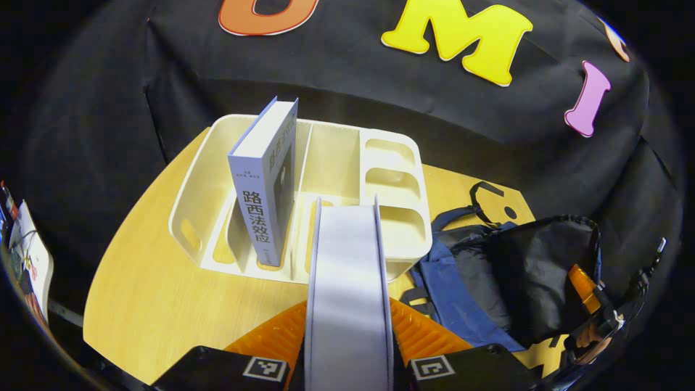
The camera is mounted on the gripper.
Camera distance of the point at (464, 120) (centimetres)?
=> 52 cm
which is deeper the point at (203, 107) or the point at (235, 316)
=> The point at (203, 107)
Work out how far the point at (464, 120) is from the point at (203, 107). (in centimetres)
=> 74 cm
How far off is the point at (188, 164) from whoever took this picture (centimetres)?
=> 45 cm
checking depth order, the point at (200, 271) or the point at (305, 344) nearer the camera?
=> The point at (305, 344)
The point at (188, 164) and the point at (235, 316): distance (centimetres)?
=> 41 cm
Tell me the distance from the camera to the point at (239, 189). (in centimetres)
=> 21 cm
